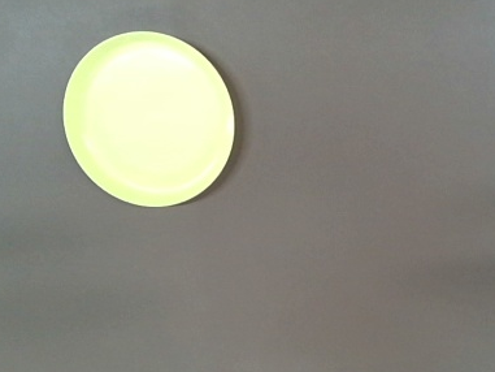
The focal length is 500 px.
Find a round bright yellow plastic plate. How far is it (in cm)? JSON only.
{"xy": [147, 107], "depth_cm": 54.4}
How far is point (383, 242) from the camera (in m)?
0.583
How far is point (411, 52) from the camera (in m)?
0.529
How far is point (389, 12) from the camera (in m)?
0.520
